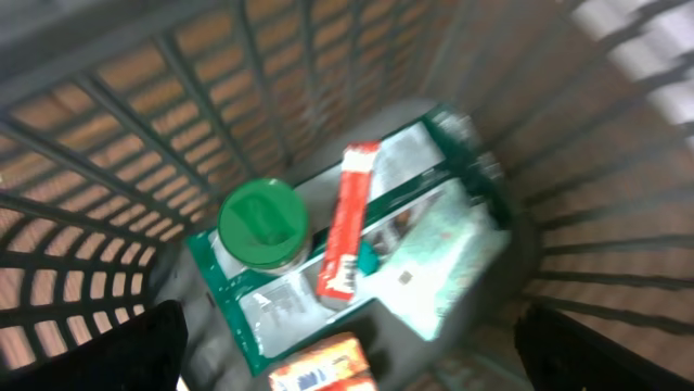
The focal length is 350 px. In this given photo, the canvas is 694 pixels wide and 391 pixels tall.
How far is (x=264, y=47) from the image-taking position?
0.630 ft

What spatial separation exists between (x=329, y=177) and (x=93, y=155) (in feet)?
0.674

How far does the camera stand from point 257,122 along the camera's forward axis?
0.250m

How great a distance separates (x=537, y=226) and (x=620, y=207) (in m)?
0.092

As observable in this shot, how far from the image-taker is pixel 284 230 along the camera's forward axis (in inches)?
9.98

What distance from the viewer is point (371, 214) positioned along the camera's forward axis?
1.130 ft

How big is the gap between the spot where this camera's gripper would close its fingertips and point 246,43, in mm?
152

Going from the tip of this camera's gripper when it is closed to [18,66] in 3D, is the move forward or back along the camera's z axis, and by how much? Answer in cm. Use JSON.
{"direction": "forward", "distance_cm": 3.2}

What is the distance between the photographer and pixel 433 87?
0.360 meters

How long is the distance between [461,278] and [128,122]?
0.940 feet

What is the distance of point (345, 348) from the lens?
0.280m

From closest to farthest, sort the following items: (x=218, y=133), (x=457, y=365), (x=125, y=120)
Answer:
(x=125, y=120)
(x=218, y=133)
(x=457, y=365)

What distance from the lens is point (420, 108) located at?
373 millimetres

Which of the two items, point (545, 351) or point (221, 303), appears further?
point (221, 303)

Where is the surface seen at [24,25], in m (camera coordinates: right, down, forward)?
(-0.110, -0.058, 0.118)

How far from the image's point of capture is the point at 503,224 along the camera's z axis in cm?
35.2

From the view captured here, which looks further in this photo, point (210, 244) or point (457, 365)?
point (210, 244)

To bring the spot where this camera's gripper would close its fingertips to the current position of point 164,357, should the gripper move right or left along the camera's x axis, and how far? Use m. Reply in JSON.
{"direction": "left", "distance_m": 0.046}

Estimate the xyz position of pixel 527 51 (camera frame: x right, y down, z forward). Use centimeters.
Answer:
(13.5, -11.0, 26.5)

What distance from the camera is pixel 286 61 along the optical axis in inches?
8.40

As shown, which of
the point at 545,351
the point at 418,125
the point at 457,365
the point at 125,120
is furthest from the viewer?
the point at 418,125

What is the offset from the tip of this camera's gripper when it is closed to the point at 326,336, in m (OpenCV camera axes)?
(-0.020, 0.094, 0.227)

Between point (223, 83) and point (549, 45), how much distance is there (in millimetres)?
224

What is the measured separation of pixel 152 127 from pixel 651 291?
32.3 cm

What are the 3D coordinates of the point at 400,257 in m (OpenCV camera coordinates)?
(0.047, 0.057, 0.327)

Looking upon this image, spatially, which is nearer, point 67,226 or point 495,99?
point 67,226

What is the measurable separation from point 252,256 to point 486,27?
0.820ft
